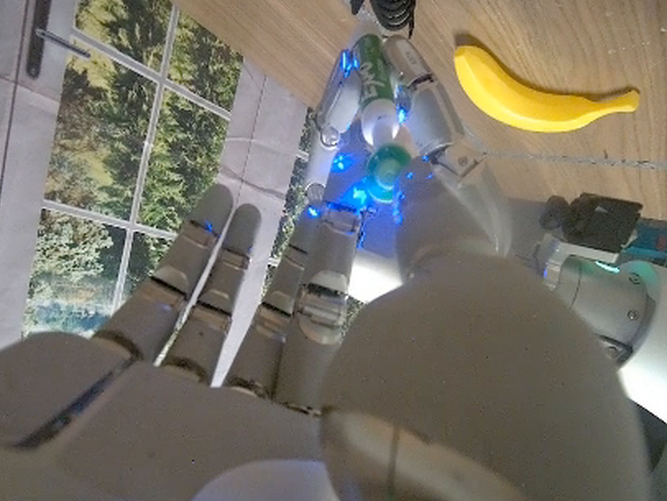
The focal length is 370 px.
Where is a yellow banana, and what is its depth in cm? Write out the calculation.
Pixel: (544, 104)
Edges: (456, 71), (602, 117)
Apparent size = √((602 − 456)² + (117 − 71)²) = 153 px
Actual size ≈ 15.1 cm
Depth = focal length × actual size ÷ apparent size = 370 × 15.1 ÷ 153 = 36.5 cm
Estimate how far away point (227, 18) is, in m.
0.487
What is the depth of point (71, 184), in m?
0.497
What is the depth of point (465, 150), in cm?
17.7
